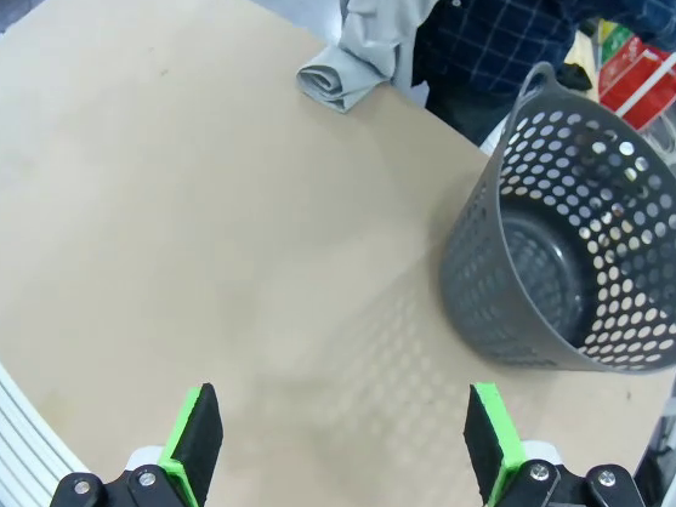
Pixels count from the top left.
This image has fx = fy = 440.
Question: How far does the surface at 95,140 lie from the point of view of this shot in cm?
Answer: 49 cm or so.

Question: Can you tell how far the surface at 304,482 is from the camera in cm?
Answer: Maybe 39 cm.

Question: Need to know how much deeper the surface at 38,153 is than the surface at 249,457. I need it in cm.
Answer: The gap is 8 cm.

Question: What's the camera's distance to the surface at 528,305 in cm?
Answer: It's 27 cm away.

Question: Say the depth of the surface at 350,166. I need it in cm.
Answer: Its depth is about 51 cm.

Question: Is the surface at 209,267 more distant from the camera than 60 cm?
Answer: No.

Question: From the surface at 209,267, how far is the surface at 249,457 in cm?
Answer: Around 20 cm.

